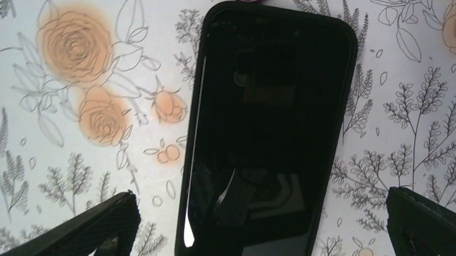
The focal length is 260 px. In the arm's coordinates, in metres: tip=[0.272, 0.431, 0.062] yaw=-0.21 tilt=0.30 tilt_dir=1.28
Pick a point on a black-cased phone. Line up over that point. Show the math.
Black-cased phone: pixel (267, 116)
Going straight down, the gripper lands at: (263, 164)
Offset right in the picture: about 0.003 m
Offset up in the picture: about 0.025 m
Picture right, in the arm's axes = (cos(yaw), sin(yaw)) = (cos(-0.21), sin(-0.21)) = (0.978, -0.208)
Picture up, in the arm's axes = (-sin(yaw), cos(yaw)) = (0.208, 0.978)
Move = offset right * picture right + offset up * picture up = 0.003 * (0.978, -0.208) + 0.025 * (0.208, 0.978) = (0.008, 0.024) m
Target = tip + move = (0.272, 0.431) + (0.008, 0.024) = (0.280, 0.455) m
Length of the move = sqrt(0.008^2 + 0.024^2) = 0.025 m
Lined up already (within 0.02 m)? 0.025 >= 0.02, so no
